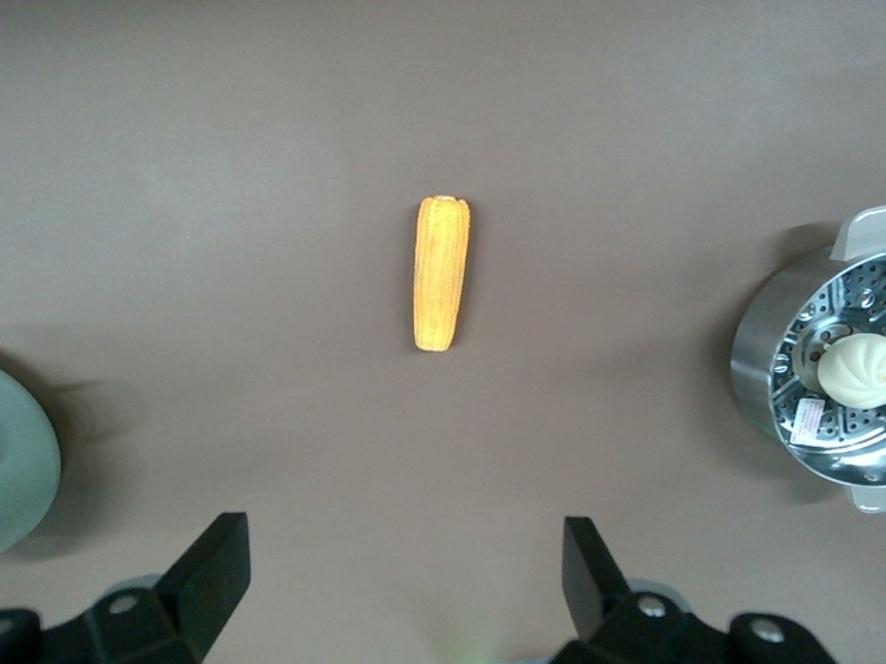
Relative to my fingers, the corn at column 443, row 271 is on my right.
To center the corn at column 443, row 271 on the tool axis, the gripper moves 1 cm to the right and 8 cm up.
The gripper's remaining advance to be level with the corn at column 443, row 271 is 37 cm.
